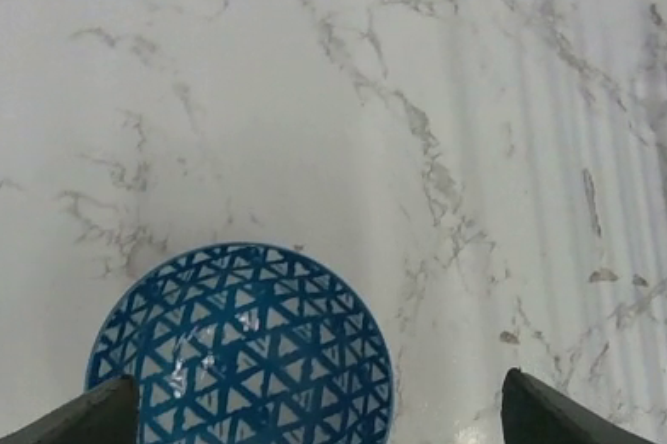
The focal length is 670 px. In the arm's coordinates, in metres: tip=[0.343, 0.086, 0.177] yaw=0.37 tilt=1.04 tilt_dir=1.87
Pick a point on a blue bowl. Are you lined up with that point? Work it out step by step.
Blue bowl: at (257, 359)
Going straight down, the gripper lands at: (282, 400)
Offset right in the image ~ -0.011 m
Offset up in the image ~ 0.018 m
Image right, in the arm's axes = (cos(yaw), sin(yaw)) = (cos(0.37), sin(0.37)) = (0.932, 0.362)
Image up, in the arm's axes = (-sin(yaw), cos(yaw)) = (-0.362, 0.932)
Move = offset right * image right + offset up * image up = -0.011 * (0.932, 0.362) + 0.018 * (-0.362, 0.932) = (-0.017, 0.013) m
Goal = tip + move = (0.343, 0.086) + (-0.017, 0.013) = (0.326, 0.099) m
Distance to move = sqrt((-0.017)**2 + 0.013**2) = 0.021 m
Lined up (within 0.02 m)? 0.021 >= 0.02, so no
